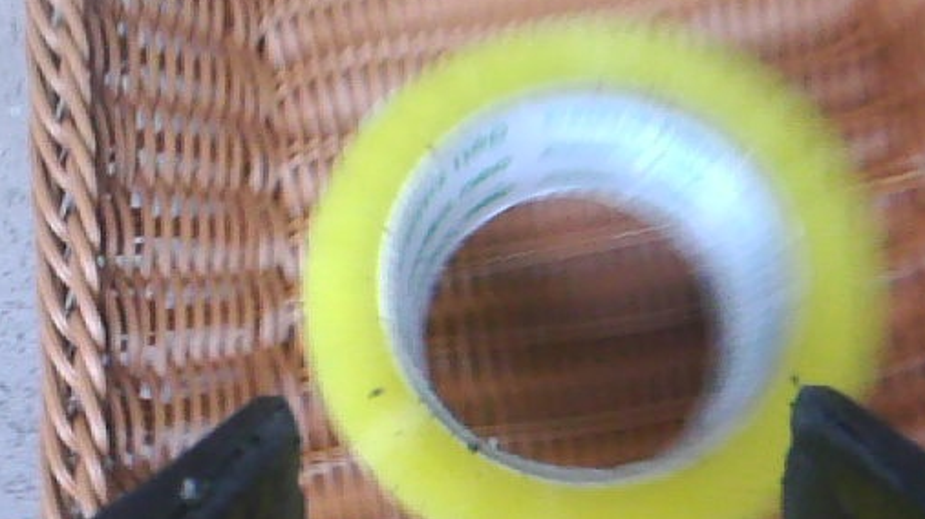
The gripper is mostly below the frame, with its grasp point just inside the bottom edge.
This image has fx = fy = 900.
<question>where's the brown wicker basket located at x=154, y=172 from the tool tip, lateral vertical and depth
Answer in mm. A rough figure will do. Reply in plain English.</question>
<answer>The hand-frame displacement from the fingertips to the brown wicker basket located at x=154, y=172 is 92 mm to the left, 10 mm up and 119 mm forward.</answer>
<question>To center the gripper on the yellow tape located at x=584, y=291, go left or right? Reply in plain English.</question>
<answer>To grasp the yellow tape located at x=584, y=291, the jaws have to slide right.</answer>
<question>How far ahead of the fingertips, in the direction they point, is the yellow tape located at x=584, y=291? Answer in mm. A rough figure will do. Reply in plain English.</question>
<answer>Along the tool axis, the yellow tape located at x=584, y=291 sits beyond the tool tip by 131 mm.</answer>
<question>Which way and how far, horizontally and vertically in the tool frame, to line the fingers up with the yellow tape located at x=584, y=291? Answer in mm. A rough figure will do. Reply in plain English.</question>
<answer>The sideways and vertical offset from the gripper's axis to the yellow tape located at x=584, y=291 is 15 mm to the right and 28 mm down.</answer>
